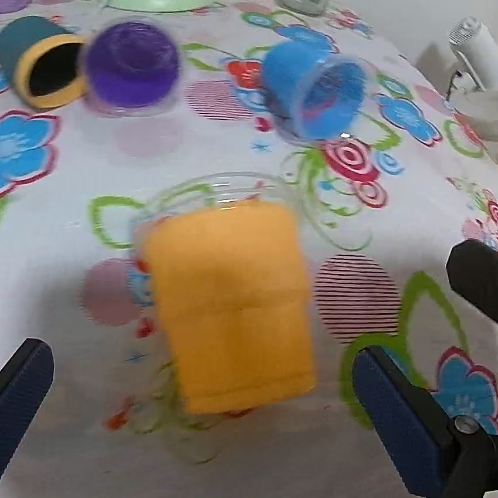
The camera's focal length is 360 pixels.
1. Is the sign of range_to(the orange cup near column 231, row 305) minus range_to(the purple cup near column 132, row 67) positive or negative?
negative
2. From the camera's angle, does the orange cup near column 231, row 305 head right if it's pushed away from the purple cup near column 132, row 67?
yes
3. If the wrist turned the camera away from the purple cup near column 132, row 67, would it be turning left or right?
right
